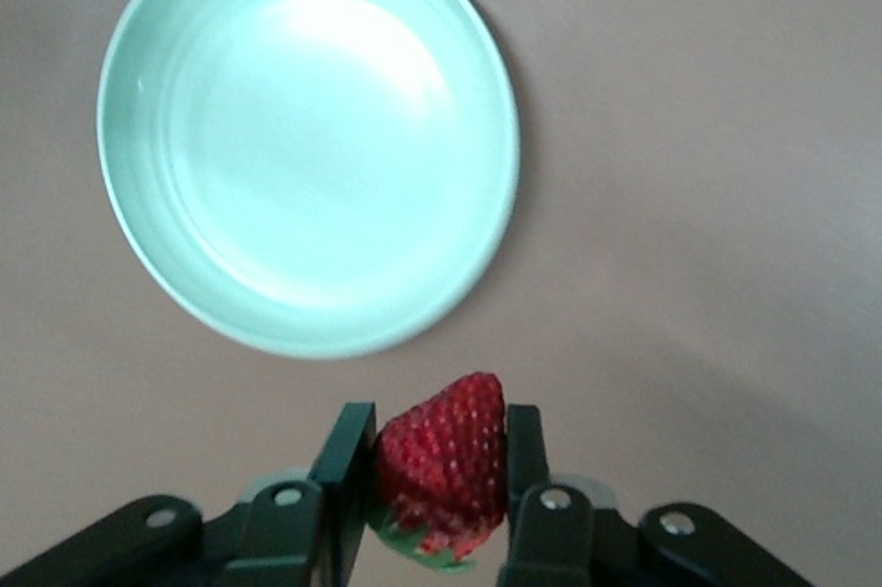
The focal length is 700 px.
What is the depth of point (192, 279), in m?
0.340
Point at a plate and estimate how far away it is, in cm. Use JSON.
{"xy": [306, 116], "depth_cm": 33.1}
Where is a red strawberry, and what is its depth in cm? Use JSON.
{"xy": [438, 456], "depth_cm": 13.6}
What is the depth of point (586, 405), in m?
0.338
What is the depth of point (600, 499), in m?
0.123
